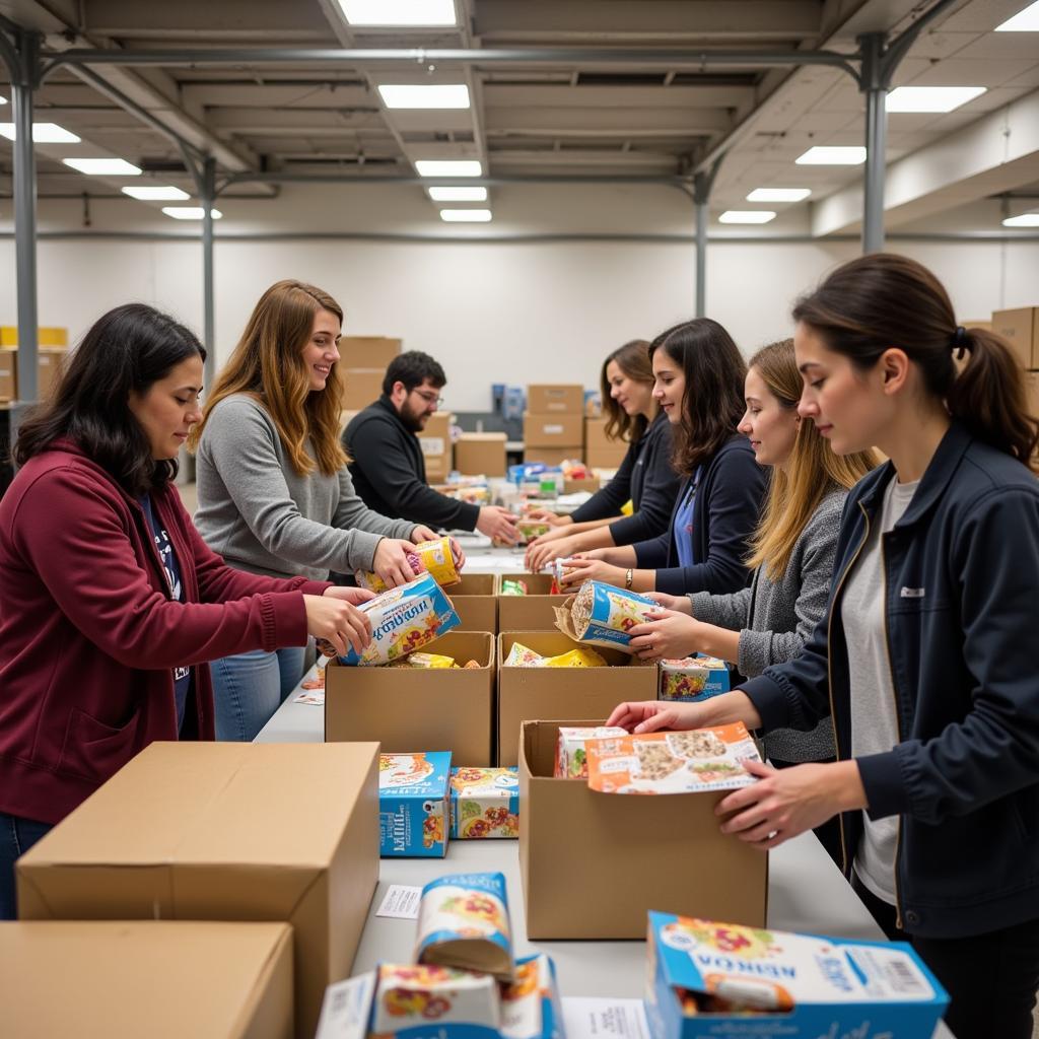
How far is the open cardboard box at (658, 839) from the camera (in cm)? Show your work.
Endpoints: (519, 853), (767, 853)
Actual span ≈ 30.8 cm
Span in pixels = 767 − 519 = 248 px
Focal length ≈ 970 px
Depth = focal length × actual span ÷ span in pixels = 970 × 30.8 ÷ 248 = 120.5 cm
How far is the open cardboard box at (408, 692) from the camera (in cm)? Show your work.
Endpoints: (324, 698), (494, 698)
Actual span ≈ 29.3 cm
Span in pixels = 494 − 324 = 170 px
Depth = focal length × actual span ÷ span in pixels = 970 × 29.3 ÷ 170 = 167.2 cm
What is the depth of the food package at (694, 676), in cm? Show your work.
Endpoints: (658, 679), (730, 679)
Actual span ≈ 13.4 cm
Span in pixels = 730 − 658 = 72 px
Depth = focal length × actual span ÷ span in pixels = 970 × 13.4 ÷ 72 = 180.5 cm
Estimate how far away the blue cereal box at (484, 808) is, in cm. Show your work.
Endpoints: (484, 767), (484, 840)
Actual span ≈ 11.3 cm
Span in pixels = 840 − 767 = 73 px
Depth = focal length × actual span ÷ span in pixels = 970 × 11.3 ÷ 73 = 150.2 cm
